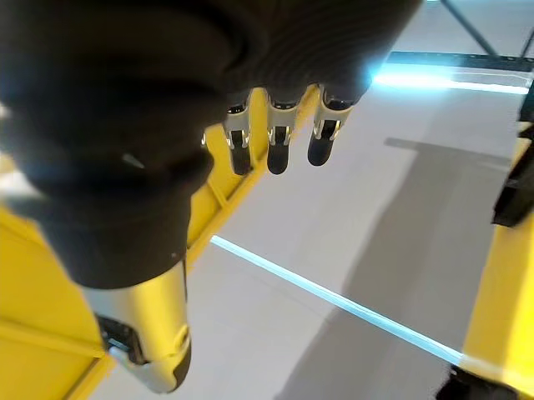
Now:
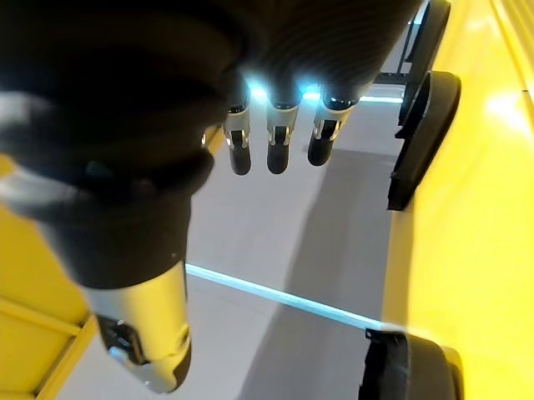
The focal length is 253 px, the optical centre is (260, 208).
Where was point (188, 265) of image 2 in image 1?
[247, 250]
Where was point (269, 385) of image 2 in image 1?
[315, 388]
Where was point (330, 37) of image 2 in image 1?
on the gripper
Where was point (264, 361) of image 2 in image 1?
[311, 362]
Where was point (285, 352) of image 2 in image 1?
[336, 359]
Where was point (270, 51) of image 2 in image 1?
on the gripper
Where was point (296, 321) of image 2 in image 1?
[352, 329]
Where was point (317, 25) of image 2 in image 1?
on the gripper
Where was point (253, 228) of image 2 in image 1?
[316, 223]
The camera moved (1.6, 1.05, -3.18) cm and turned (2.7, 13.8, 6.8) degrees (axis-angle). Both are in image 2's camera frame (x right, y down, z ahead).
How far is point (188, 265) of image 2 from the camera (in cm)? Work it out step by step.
Same point in image 1: (247, 250)
Lens distortion: small
Without the rotation = (247, 250) rotated by (-2.7, -13.8, -6.8) degrees = (190, 269)
Shift in y = 269 − 265 = 4 px, too small to triangulate
Depth ≈ 103.0 cm
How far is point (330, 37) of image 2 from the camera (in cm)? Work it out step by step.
Same point in image 1: it moves with the camera, so can't triangulate
Depth ≈ 6.1 cm
